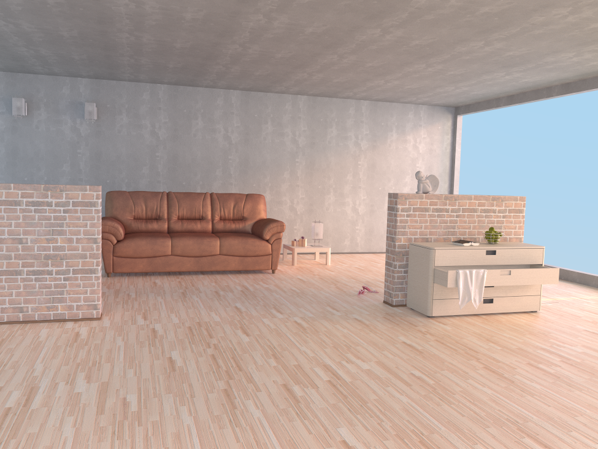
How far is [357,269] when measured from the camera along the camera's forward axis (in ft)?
23.6

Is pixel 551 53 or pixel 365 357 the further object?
pixel 551 53

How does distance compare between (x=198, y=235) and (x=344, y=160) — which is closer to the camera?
(x=198, y=235)

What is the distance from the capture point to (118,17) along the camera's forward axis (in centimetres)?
460

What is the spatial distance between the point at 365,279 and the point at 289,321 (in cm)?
226

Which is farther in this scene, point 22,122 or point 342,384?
point 22,122

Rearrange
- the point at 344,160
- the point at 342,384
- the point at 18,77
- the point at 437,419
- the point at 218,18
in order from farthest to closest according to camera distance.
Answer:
1. the point at 344,160
2. the point at 18,77
3. the point at 218,18
4. the point at 342,384
5. the point at 437,419

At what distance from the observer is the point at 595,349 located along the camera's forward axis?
12.7ft

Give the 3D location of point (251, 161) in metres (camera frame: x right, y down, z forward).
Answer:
(-0.73, -0.96, 8.26)

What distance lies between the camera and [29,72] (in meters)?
7.17

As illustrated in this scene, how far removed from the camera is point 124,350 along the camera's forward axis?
141 inches

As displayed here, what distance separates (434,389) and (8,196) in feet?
10.8

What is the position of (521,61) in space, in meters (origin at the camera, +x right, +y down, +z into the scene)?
(2.36, -1.72, 5.75)

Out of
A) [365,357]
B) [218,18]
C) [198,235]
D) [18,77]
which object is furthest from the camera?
[18,77]

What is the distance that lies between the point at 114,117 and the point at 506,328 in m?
5.85

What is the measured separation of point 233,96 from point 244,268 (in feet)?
9.45

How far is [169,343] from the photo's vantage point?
3.76 metres

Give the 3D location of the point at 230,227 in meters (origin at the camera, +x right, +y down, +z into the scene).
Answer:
(-0.89, 0.04, 7.06)

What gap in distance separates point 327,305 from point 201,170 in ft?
12.4

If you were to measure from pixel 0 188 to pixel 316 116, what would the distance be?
531cm

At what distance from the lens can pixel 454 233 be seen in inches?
204

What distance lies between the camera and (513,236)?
17.7ft

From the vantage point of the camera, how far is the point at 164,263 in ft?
20.7
